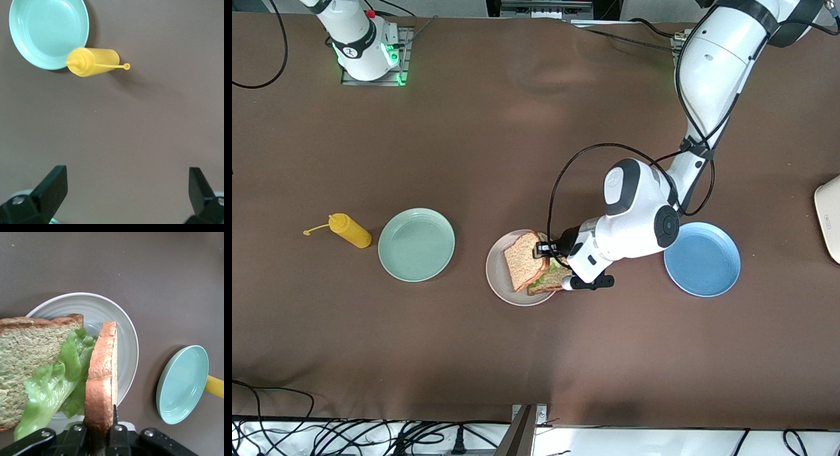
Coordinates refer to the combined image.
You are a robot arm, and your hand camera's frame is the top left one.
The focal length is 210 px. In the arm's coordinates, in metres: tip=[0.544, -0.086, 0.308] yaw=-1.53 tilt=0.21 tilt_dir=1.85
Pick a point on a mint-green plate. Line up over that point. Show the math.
Mint-green plate: pixel (48, 22)
Going straight down, the gripper lands at: (165, 99)
Error right in the picture ≈ -0.269 m
Error up in the picture ≈ 0.178 m
Picture right, in the arm's axes = (cos(yaw), sin(yaw)) = (cos(-1.53), sin(-1.53)) = (0.041, -0.999)
Picture up, in the arm's axes = (-sin(yaw), cos(yaw)) = (0.999, 0.041)
Move = error right × picture right + error up × picture up = -0.269 × (0.041, -0.999) + 0.178 × (0.999, 0.041) = (0.167, 0.276) m
Goal = tip + move = (0.544, -0.086) + (0.167, 0.276) = (0.711, 0.190) m
Length of the move = √(0.167² + 0.276²) = 0.323 m
Lined up to begin with (within 0.02 m)? 0.323 ≥ 0.02, so no
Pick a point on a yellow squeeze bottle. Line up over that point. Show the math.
Yellow squeeze bottle: pixel (91, 61)
Going straight down, the gripper lands at: (165, 99)
Error right in the picture ≈ -0.106 m
Error up in the picture ≈ 0.087 m
Picture right, in the arm's axes = (cos(yaw), sin(yaw)) = (cos(-1.53), sin(-1.53)) = (0.041, -0.999)
Picture up, in the arm's axes = (-sin(yaw), cos(yaw)) = (0.999, 0.041)
Move = error right × picture right + error up × picture up = -0.106 × (0.041, -0.999) + 0.087 × (0.999, 0.041) = (0.083, 0.109) m
Goal = tip + move = (0.544, -0.086) + (0.083, 0.109) = (0.627, 0.023) m
Length of the move = √(0.083² + 0.109²) = 0.137 m
Lined up to begin with (within 0.02 m)? 0.137 ≥ 0.02, so no
